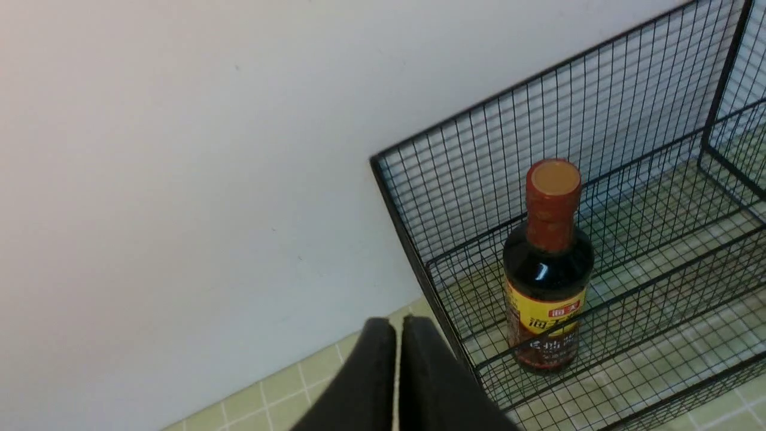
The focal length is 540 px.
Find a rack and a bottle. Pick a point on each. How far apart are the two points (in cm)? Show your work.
Rack: pixel (644, 108), depth ≈ 54.0 cm
Bottle: pixel (549, 249), depth ≈ 39.3 cm
Offset in the image plane ≈ 19.2 cm
Depth offset = 54.0 - 39.3 = 14.7 cm
Distance = √(offset in the image plane² + depth offset²) = √(19.2² + 14.7²) = 24.2 cm
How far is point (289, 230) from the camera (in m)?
0.48
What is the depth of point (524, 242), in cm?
41.2
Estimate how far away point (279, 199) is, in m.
0.44
